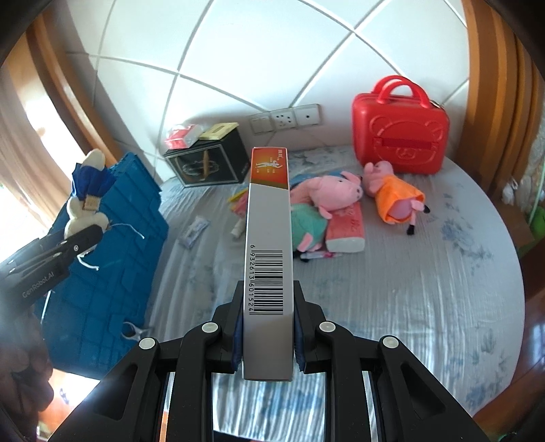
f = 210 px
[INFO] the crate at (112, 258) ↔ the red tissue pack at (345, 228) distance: 529 mm.
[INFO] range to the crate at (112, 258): 378 mm.
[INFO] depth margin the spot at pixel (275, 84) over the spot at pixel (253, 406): 265 mm.
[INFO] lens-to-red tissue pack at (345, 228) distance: 433 mm.
